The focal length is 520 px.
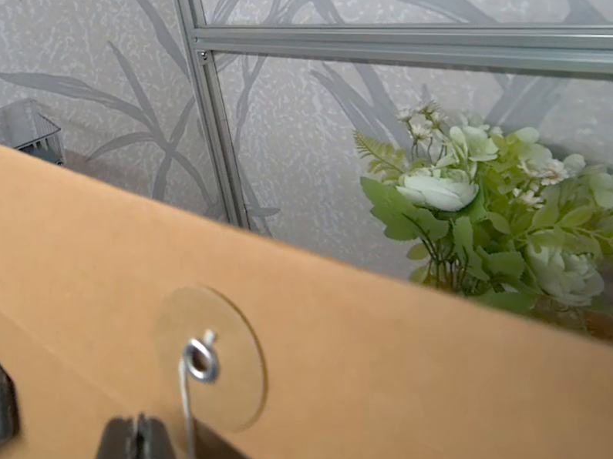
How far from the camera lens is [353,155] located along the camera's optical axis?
29.92 inches

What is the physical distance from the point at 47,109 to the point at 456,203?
55.5 centimetres

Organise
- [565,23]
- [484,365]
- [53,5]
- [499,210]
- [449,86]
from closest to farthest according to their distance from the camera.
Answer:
[484,365] → [499,210] → [565,23] → [449,86] → [53,5]

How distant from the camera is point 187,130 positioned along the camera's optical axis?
89.9cm

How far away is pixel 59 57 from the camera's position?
692 mm

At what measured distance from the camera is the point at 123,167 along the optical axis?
0.826 m

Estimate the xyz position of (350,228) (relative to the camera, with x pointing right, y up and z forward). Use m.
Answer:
(0.053, 0.006, 0.832)

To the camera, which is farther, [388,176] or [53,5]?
[53,5]

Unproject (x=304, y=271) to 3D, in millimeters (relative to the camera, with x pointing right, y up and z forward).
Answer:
(-1, -5, 82)

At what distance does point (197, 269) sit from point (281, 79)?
2.352 ft

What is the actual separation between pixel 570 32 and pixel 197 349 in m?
0.505

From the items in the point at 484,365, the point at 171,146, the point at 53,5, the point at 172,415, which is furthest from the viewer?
the point at 171,146

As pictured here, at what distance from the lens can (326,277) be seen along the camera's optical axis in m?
0.081

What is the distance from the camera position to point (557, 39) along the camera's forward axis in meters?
0.512

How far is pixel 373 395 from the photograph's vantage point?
0.082 meters

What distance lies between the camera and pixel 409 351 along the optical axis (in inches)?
3.06

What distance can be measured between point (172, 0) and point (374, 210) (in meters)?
0.513

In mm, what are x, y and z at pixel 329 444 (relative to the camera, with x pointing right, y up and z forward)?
(2, -29, 87)

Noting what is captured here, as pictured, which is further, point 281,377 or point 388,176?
point 388,176

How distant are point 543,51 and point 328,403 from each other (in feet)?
1.672

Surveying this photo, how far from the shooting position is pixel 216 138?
0.928 meters

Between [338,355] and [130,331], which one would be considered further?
[130,331]
